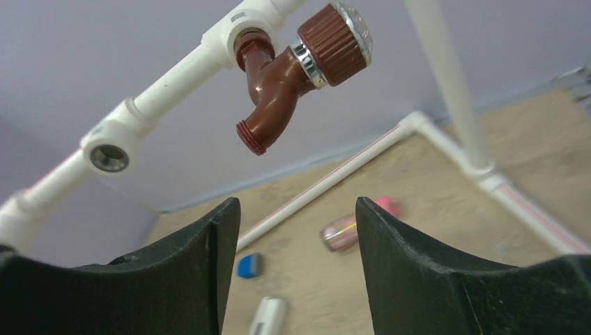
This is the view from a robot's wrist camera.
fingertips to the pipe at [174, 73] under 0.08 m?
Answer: Nope.
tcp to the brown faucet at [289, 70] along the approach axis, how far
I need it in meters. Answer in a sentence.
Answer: For the fingertips to be even with the brown faucet at [289, 70], the arm must advance 0.058 m.
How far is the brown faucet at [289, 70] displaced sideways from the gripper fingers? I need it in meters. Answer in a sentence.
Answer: Centering the tool tip on the brown faucet at [289, 70] calls for a sideways translation of 0.004 m left.
